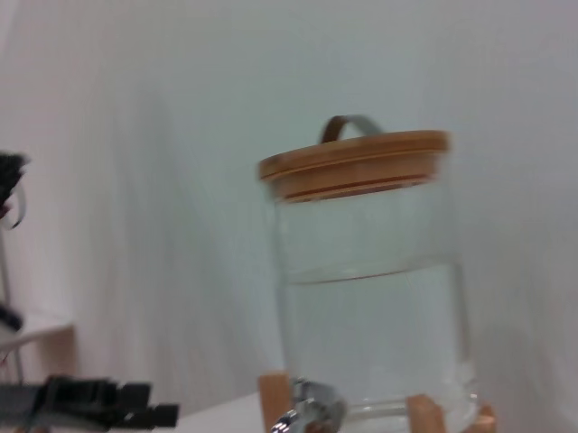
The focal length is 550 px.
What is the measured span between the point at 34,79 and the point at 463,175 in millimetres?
1953

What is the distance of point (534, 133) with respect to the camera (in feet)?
1.585

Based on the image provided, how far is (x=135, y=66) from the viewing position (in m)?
1.228

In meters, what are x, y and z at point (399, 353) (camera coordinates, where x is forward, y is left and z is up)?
(0.384, -0.073, -0.094)

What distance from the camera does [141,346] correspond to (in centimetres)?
143.6

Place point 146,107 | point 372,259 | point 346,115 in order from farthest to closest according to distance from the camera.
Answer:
point 146,107
point 346,115
point 372,259

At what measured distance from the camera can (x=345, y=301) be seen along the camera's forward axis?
390 mm

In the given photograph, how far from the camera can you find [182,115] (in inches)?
41.97

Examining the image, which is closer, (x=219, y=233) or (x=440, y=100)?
(x=440, y=100)

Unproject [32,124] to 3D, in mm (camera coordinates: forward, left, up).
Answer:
(2192, 1040, 379)

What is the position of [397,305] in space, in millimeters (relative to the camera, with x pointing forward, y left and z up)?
(385, -72, -60)

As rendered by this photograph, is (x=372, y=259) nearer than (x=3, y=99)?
Yes

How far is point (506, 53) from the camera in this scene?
497mm

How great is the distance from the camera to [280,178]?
404mm

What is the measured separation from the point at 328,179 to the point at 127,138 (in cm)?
105.0

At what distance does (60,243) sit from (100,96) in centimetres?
79.5

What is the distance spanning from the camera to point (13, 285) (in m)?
3.113

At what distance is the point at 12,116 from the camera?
2511 millimetres

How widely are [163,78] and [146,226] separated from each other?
36.5cm

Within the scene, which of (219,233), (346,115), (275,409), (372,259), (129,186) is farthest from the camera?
(129,186)

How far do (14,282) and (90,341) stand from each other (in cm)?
148.5

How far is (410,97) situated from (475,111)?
0.278ft

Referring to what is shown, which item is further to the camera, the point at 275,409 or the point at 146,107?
the point at 146,107
